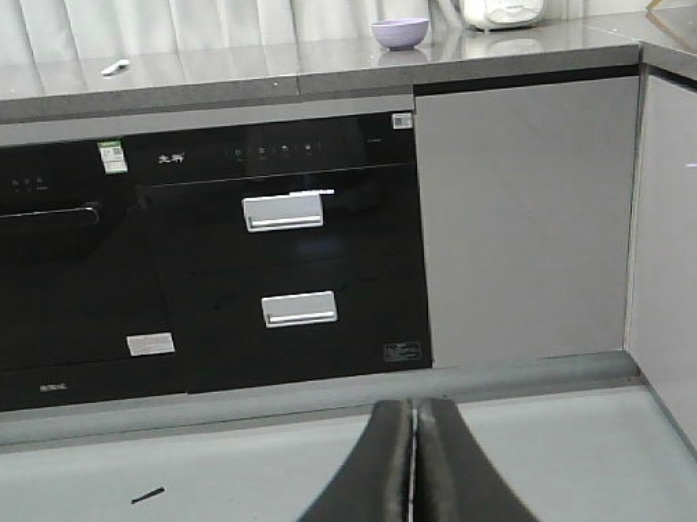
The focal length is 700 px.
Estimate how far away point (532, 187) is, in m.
1.501
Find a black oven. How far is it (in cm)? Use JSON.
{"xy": [286, 237], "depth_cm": 152.0}
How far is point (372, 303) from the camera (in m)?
1.605
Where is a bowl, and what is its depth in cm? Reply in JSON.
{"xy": [396, 33], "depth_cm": 153.7}
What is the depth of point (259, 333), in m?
1.620
